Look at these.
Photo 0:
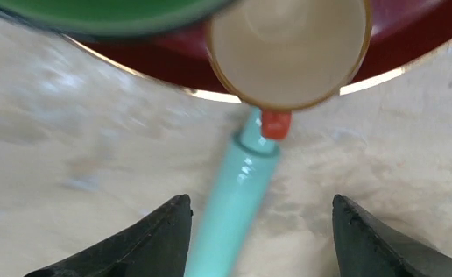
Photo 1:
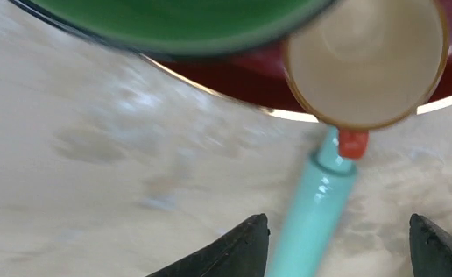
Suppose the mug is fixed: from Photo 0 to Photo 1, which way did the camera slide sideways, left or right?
left
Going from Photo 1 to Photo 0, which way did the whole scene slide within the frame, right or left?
left
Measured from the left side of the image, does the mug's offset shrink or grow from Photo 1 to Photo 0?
shrink
